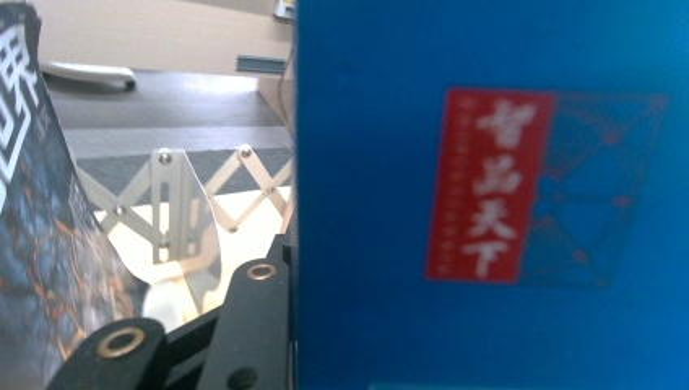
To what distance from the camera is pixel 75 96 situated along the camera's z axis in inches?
62.61

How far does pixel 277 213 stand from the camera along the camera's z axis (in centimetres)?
48.6

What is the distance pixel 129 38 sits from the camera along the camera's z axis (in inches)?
47.75

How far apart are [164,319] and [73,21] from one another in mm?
1237

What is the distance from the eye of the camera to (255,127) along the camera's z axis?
1.852 m

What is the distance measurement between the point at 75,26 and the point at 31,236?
1.323 m

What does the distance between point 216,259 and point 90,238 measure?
8.8 centimetres

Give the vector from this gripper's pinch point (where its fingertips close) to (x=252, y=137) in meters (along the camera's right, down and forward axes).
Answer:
(-0.476, -0.299, 1.664)

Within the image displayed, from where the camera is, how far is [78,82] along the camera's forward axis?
168.2cm

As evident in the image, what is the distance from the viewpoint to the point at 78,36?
44.92 inches

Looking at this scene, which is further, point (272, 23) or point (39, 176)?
point (272, 23)

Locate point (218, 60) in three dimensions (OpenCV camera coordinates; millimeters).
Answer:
(-513, -544, 1424)

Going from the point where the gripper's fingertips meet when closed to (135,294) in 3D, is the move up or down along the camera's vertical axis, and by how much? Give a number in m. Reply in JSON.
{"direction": "down", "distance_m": 0.084}

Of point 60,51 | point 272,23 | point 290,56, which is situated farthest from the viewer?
point 290,56

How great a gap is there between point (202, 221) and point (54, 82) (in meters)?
1.910

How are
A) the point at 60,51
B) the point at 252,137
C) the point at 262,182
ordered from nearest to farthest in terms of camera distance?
the point at 262,182 < the point at 60,51 < the point at 252,137

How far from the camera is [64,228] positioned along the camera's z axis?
7.93 inches

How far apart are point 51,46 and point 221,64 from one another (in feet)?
1.784

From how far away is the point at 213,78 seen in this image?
2.116 metres

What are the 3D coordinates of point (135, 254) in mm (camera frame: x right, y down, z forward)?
(-223, 63, 373)

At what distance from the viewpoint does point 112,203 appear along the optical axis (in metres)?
0.282

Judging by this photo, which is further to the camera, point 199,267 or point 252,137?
point 252,137

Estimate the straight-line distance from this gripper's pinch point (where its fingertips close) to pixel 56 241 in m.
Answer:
0.178

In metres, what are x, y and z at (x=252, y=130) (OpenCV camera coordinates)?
(-0.479, -0.333, 1.827)

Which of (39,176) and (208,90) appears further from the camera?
(208,90)

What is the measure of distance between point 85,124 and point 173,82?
0.594 m
